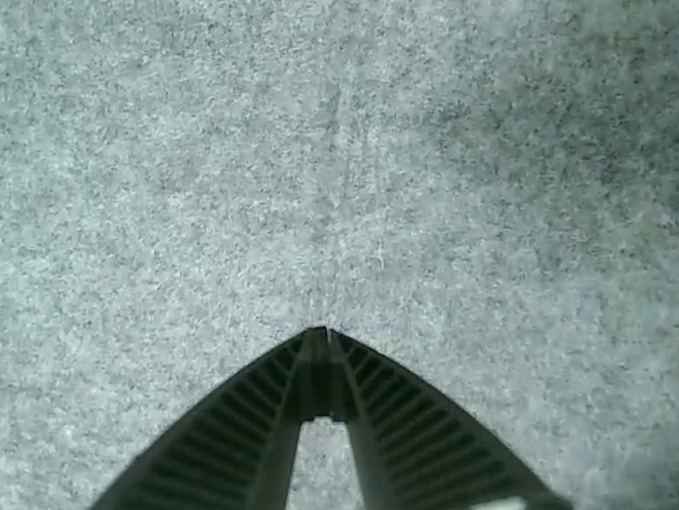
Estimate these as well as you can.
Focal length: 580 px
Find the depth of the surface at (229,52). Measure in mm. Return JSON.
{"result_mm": 220}
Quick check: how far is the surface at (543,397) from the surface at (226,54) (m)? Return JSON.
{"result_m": 0.175}
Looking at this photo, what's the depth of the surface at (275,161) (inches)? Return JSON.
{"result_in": 8.8}
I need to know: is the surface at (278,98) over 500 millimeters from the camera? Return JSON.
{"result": false}
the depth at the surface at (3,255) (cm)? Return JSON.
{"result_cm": 25.3}
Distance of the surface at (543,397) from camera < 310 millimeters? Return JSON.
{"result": true}
